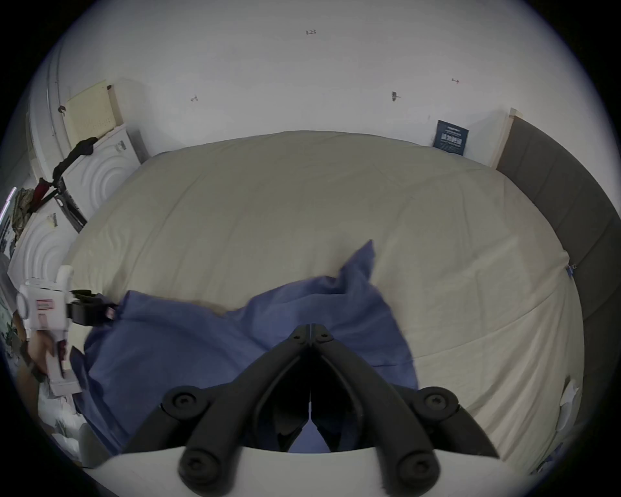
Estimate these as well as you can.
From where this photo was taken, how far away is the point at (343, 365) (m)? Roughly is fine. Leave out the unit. 0.07
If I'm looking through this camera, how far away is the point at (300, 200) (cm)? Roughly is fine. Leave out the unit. 34
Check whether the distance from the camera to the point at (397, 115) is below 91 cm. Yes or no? Yes.
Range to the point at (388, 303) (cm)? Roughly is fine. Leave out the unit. 21
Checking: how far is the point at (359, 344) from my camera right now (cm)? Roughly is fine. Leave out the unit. 18
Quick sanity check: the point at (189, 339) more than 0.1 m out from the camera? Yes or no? Yes.
